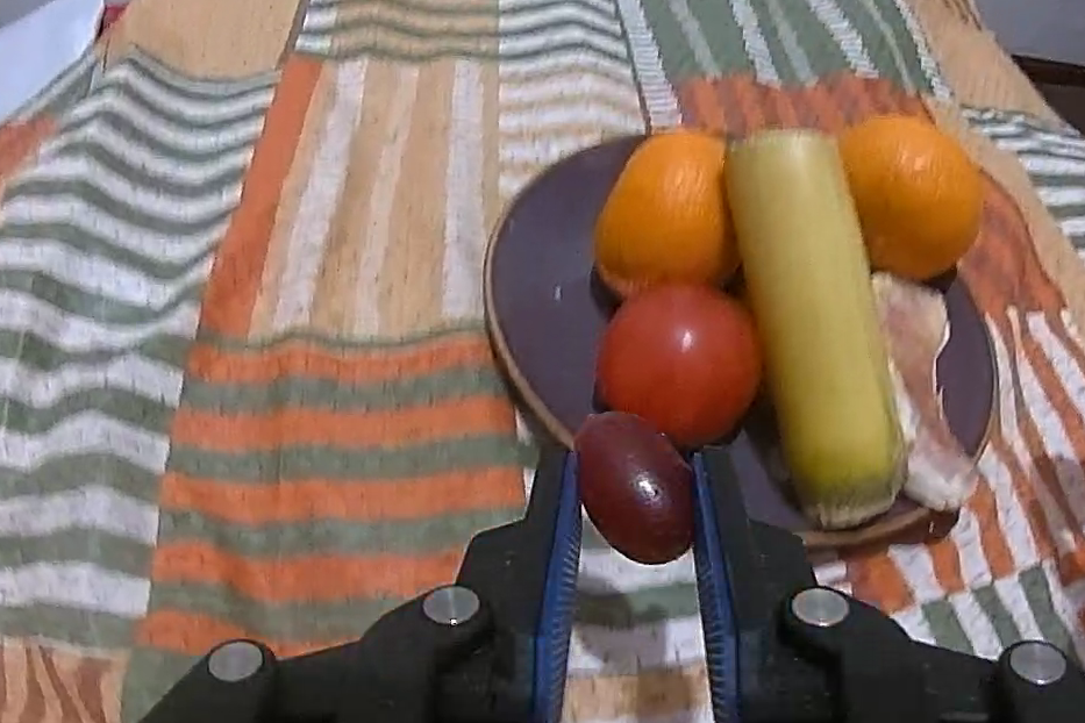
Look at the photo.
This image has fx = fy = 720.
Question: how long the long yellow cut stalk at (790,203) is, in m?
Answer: about 0.11 metres

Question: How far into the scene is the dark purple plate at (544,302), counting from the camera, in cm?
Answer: about 24 centimetres

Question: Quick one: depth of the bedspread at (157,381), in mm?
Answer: about 192 millimetres

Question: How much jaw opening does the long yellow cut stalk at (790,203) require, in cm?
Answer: about 3 centimetres

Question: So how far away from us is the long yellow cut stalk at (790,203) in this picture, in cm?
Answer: about 19 centimetres

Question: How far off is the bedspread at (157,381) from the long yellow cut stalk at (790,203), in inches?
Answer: about 8 inches

